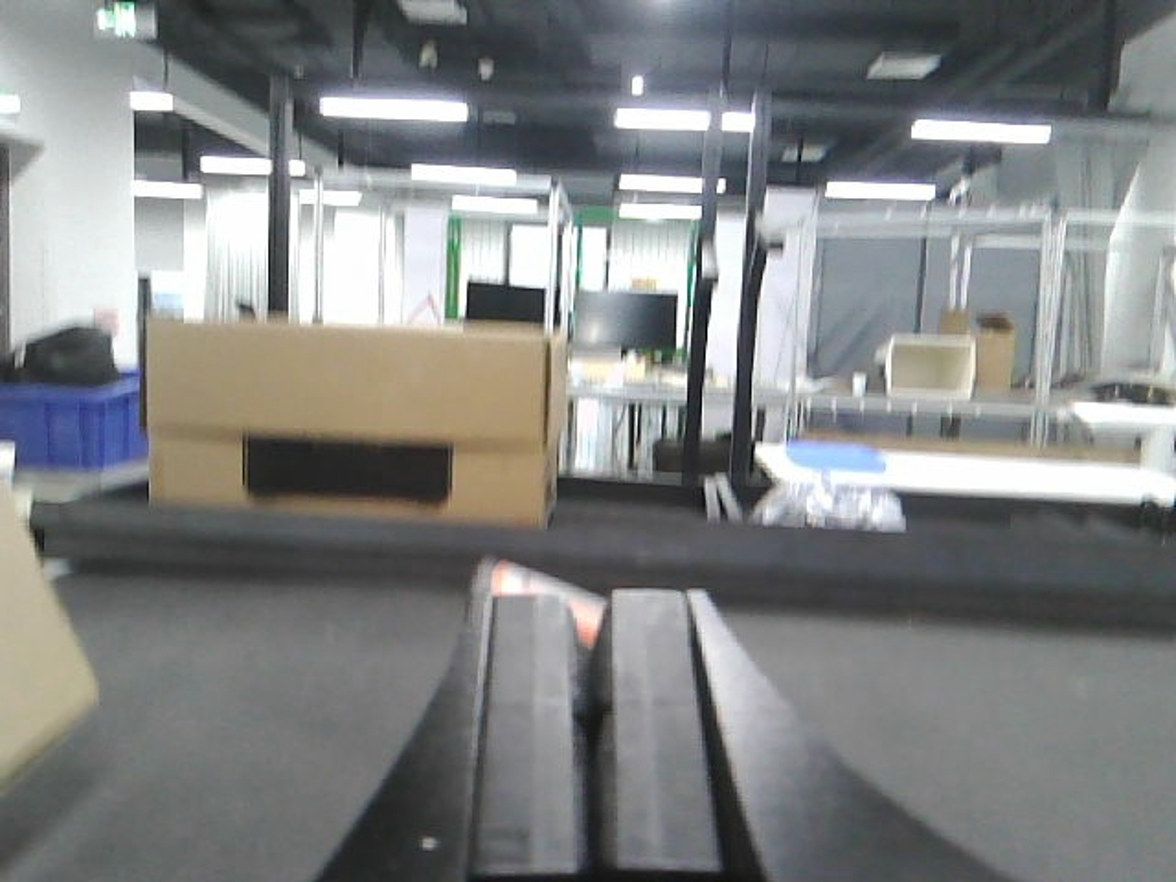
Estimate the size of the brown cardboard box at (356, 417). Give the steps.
Real size: about 48.6 cm
Endpoints: (150, 407), (561, 428)
Size in the image = sqrt((561 - 150)^2 + (428 - 407)^2) = 412 px
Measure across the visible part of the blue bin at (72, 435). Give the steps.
Real size: about 15.8 cm
Endpoints: (69, 389), (75, 469)
Size in the image = sqrt((75 - 69)^2 + (469 - 389)^2) = 80 px
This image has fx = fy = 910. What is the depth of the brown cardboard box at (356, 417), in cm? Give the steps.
Depth = focal length * real size / size in the image = 910 * 48.6 / 412 = 107.3 cm
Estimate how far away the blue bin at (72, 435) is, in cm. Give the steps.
Depth = focal length * real size / size in the image = 910 * 15.8 / 80 = 179.7 cm
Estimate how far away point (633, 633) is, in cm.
9.7
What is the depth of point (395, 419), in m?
1.077
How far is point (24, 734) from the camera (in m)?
0.507
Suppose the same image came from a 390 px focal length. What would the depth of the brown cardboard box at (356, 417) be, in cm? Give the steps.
Depth = focal length * real size / size in the image = 390 * 48.6 / 412 = 46.0 cm
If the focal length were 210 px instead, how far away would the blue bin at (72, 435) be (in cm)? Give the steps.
Depth = focal length * real size / size in the image = 210 * 15.8 / 80 = 41.5 cm
